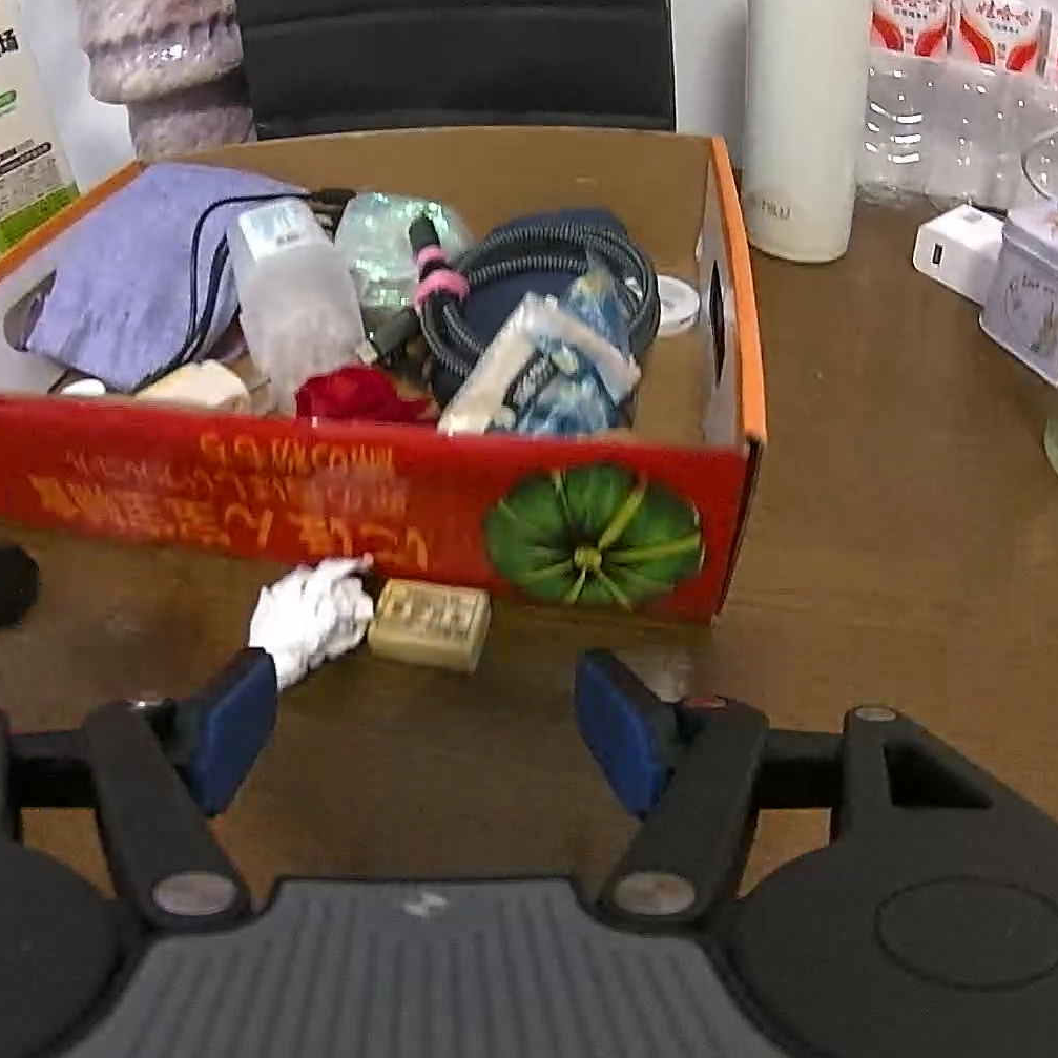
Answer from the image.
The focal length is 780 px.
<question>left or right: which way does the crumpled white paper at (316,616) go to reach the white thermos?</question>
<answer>right</answer>
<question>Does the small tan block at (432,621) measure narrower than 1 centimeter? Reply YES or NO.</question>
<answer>NO</answer>
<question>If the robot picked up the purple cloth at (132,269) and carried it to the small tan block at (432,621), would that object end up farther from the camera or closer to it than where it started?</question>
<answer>closer</answer>
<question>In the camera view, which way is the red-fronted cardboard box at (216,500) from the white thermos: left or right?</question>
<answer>left</answer>
